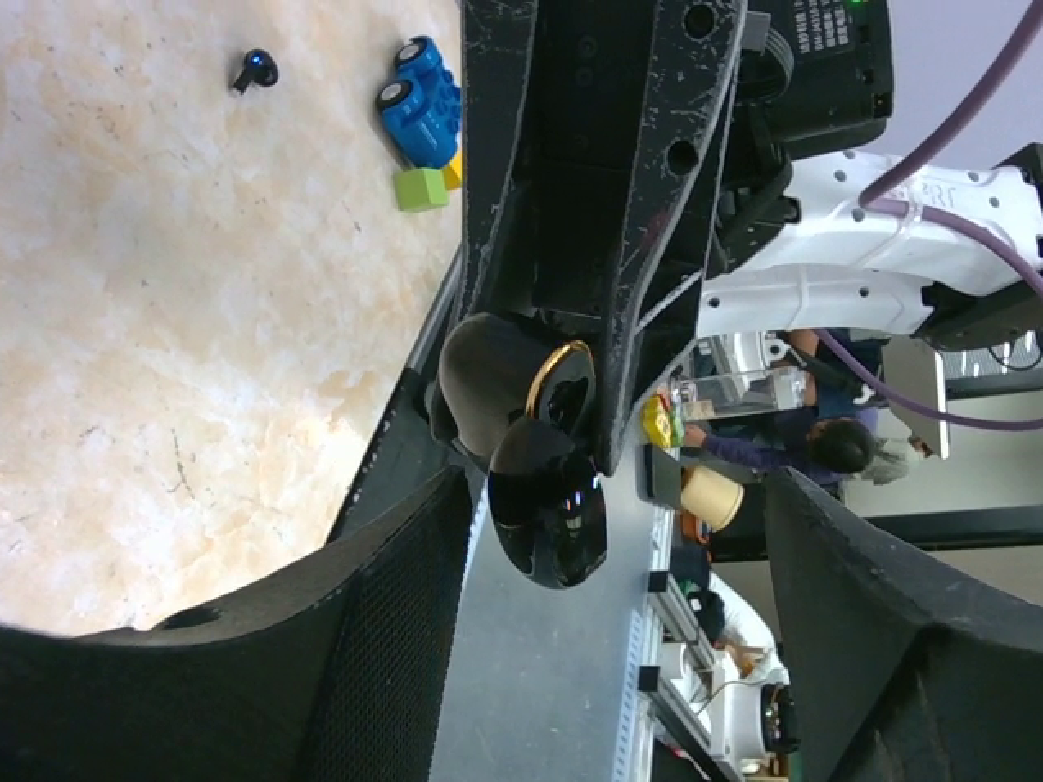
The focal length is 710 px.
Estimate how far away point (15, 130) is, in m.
0.26
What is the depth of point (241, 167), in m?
0.36
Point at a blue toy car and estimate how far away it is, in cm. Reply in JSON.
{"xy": [421, 97], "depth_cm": 48.3}
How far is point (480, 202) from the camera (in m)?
0.18
